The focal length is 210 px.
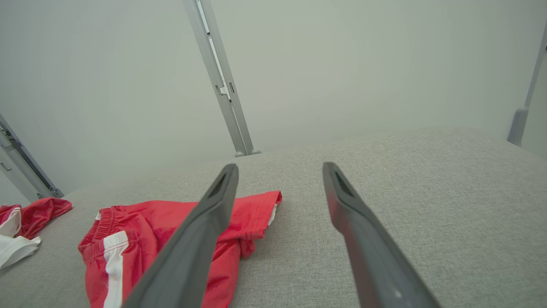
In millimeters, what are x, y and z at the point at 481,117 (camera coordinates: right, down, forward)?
(702, -125, 696)

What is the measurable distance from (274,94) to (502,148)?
0.579 m

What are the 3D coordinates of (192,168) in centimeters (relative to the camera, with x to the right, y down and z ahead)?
(-19.4, 3.4, 50.9)

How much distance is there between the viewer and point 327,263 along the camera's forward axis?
22.4cm

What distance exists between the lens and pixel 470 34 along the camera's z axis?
593 mm

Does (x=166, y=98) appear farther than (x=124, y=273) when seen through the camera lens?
Yes

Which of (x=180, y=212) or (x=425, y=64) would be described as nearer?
(x=180, y=212)

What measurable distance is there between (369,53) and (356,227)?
28.12 inches

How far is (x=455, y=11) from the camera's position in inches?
22.53

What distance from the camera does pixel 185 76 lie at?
737mm

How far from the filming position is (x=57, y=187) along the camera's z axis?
1.044m

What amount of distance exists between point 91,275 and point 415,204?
379 millimetres

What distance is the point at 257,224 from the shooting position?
226 mm

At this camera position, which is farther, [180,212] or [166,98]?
[166,98]

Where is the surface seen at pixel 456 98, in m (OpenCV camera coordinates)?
(0.599, -0.181, 0.678)

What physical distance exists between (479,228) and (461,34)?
66.0cm

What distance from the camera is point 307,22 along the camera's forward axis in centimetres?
62.5

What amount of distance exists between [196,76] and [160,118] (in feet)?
0.764

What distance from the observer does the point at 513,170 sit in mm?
281

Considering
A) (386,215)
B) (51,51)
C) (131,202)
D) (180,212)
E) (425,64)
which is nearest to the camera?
(386,215)

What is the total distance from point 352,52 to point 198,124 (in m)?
0.590

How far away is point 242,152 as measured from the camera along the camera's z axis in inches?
33.79

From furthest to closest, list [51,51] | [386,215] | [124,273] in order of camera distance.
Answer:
[51,51] → [386,215] → [124,273]
